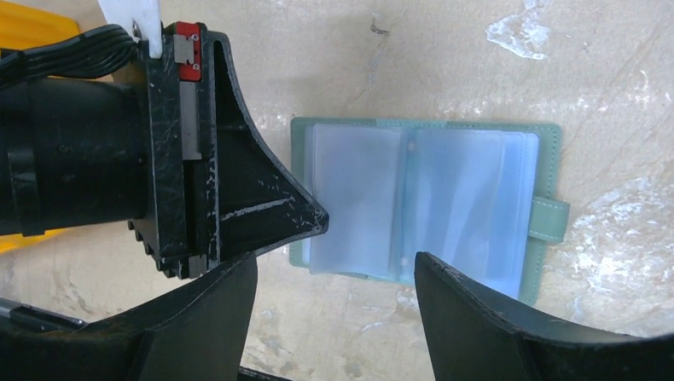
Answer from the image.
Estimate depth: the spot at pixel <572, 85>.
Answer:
0.190 m
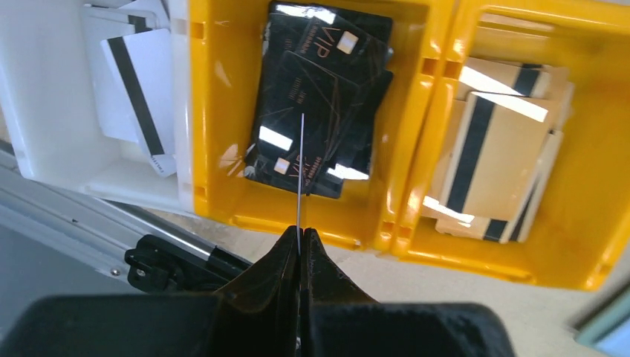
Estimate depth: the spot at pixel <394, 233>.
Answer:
0.182 m
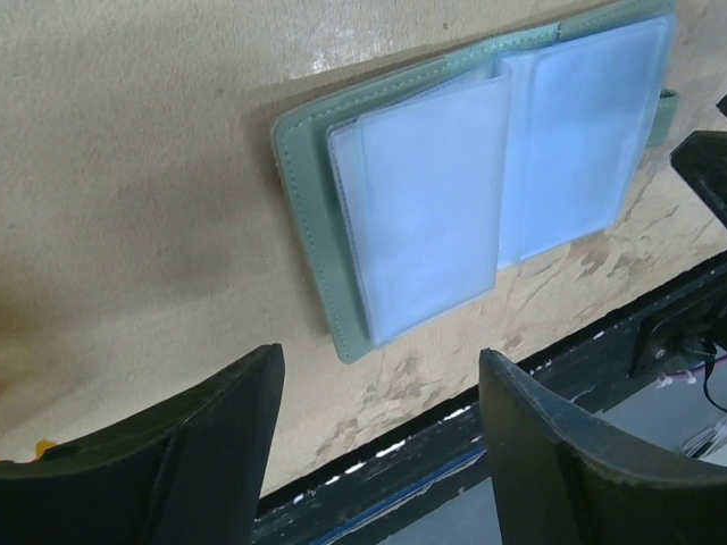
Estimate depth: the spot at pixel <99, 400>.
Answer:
0.173 m
